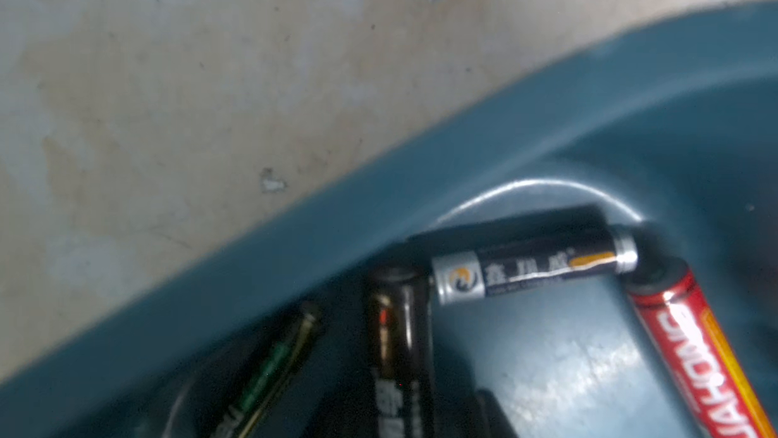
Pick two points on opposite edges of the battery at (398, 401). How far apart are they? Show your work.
True span ≈ 1.2 cm
Edge pixels: (374, 402), (432, 400)
Span in pixels = √((432 − 374)² + (402 − 400)²) = 58 px
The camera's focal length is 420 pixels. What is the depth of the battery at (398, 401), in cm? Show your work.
Distance from the camera = focal length × true span ÷ span in pixels = 420 × 1.2 ÷ 58 = 8.7 cm
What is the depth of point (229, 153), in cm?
9.5
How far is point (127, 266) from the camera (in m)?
0.096
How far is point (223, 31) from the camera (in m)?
0.093
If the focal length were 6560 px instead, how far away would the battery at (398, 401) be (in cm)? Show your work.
Distance from the camera = focal length × true span ÷ span in pixels = 6560 × 1.2 ÷ 58 = 135.7 cm
